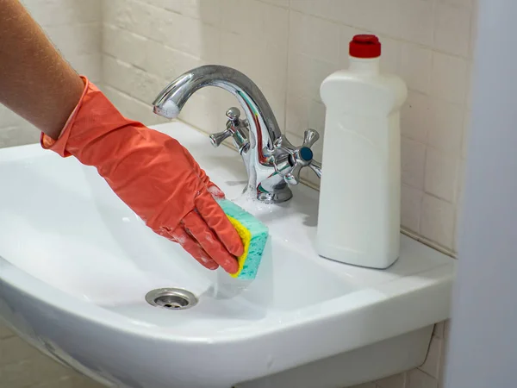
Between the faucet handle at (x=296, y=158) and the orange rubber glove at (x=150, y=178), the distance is 0.2 m.
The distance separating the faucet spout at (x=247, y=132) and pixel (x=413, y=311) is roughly 0.3 m.
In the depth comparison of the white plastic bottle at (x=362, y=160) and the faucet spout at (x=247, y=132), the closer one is the white plastic bottle.
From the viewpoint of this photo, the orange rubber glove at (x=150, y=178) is 1.3 m away.
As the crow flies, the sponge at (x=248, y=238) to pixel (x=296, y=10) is 0.3 m.
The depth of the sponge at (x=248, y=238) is 1.3 m.
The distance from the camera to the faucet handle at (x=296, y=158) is 1.4 m.
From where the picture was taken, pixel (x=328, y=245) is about 1.3 m away.
